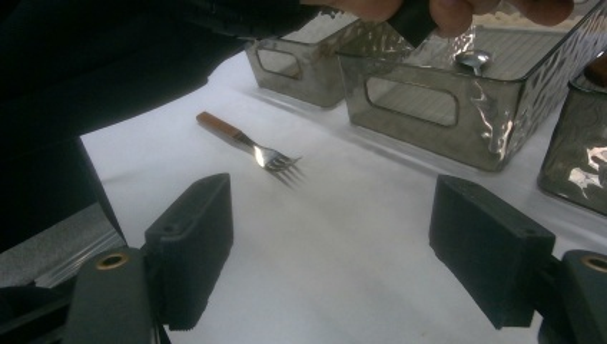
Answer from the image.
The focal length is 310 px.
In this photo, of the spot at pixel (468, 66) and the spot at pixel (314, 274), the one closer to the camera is the spot at pixel (314, 274).
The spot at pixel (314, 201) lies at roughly 26 centimetres from the camera.
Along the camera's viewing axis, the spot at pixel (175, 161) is 35 centimetres out.
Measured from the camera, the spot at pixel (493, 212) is 8 centimetres away.
